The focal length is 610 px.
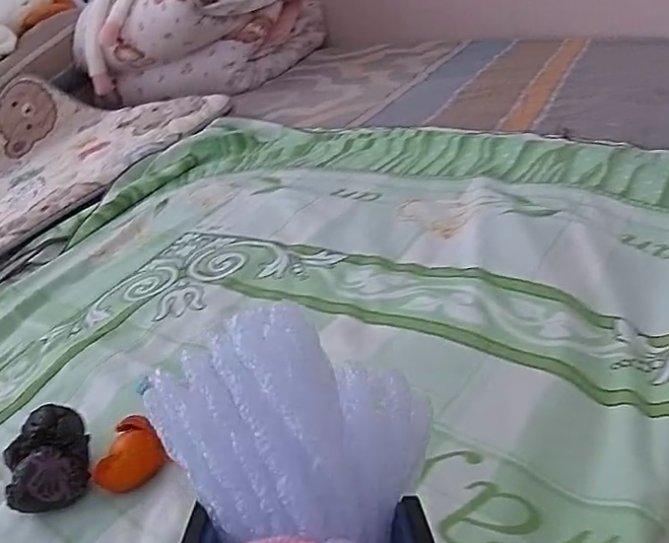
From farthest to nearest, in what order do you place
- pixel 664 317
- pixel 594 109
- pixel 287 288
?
pixel 594 109, pixel 287 288, pixel 664 317

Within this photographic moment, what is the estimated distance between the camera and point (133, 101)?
5.356 feet

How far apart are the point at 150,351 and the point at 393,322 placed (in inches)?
9.13

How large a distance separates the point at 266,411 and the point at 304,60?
175.3cm

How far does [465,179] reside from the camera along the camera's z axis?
73.8 centimetres

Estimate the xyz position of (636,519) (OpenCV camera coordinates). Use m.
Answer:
(0.177, 0.136, 0.296)

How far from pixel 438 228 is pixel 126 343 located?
0.347 metres

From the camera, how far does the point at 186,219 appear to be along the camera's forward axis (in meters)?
0.832

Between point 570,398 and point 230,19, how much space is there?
1372 mm

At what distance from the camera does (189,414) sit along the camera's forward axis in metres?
0.112

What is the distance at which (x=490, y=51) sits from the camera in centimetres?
136.8

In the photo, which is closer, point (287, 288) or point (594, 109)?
point (287, 288)

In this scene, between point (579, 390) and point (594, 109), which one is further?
point (594, 109)

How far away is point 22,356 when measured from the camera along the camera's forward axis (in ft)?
1.988

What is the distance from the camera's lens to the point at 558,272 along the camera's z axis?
513mm

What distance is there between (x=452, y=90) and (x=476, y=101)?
11.1cm

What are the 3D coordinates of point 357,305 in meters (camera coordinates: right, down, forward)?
(0.020, 0.031, 0.542)

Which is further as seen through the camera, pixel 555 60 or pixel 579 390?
pixel 555 60

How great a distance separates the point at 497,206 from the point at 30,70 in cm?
149.0

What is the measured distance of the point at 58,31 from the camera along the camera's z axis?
1648 millimetres

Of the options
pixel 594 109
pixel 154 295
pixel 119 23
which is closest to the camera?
pixel 154 295

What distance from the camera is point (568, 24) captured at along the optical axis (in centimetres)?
139.2

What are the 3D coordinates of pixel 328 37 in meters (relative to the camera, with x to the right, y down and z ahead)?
(-0.013, -0.752, 1.844)
